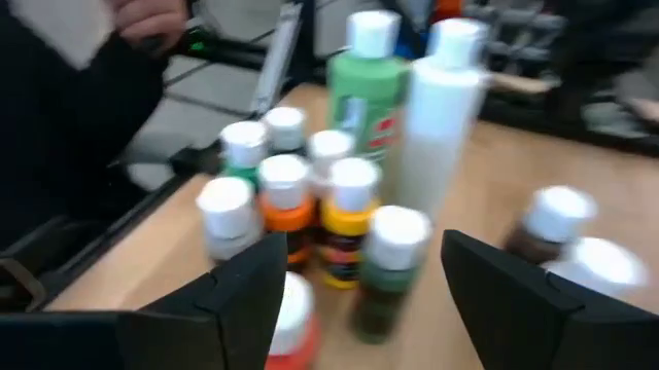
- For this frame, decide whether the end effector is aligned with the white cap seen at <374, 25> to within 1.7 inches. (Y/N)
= N
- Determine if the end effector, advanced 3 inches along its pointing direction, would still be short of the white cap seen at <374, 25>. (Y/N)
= Y
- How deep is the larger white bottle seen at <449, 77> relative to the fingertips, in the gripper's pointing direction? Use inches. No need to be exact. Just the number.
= 5
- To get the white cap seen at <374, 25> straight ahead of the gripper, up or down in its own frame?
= up
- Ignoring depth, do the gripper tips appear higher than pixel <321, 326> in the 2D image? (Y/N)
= Y
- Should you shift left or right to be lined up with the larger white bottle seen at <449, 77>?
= right
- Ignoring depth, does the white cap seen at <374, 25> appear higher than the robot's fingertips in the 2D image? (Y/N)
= Y
